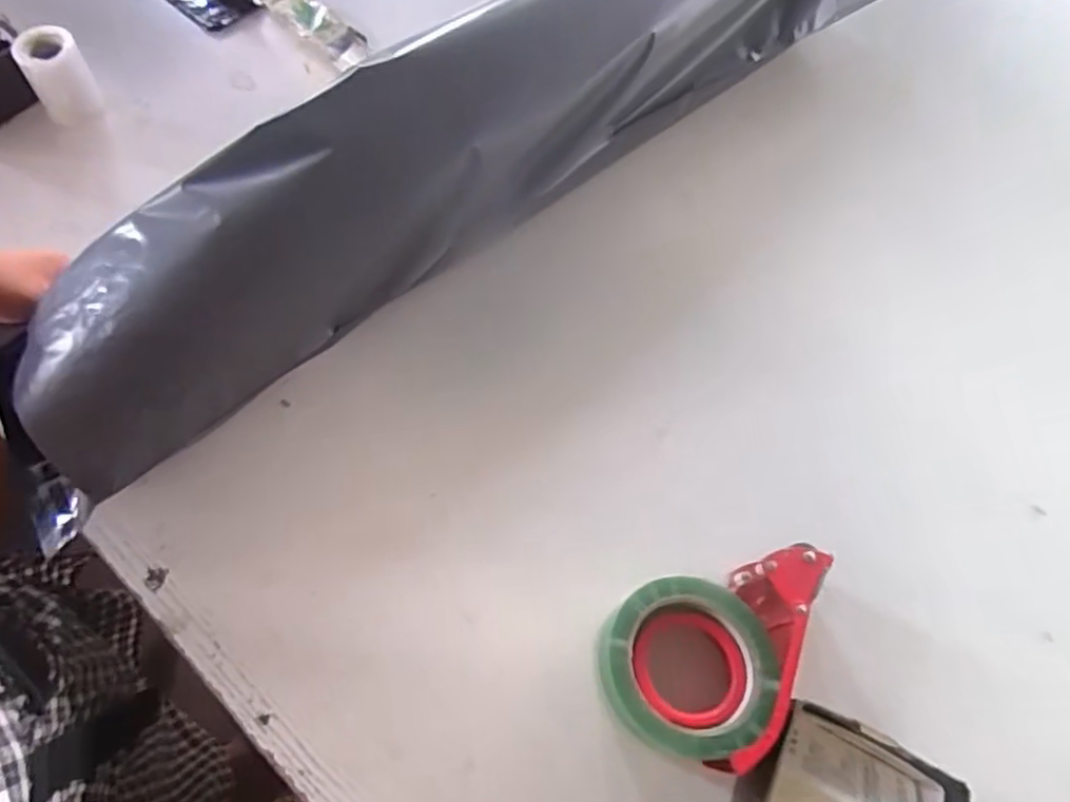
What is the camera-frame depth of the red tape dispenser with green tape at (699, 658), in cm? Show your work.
Edges: (596, 655), (802, 655)
Physical size across the view ≈ 13.5 cm
Apparent size = 802 − 596 = 206 px
Focal length ≈ 670 px
Depth = focal length × physical size ÷ apparent size = 670 × 13.5 ÷ 206 = 43.9 cm
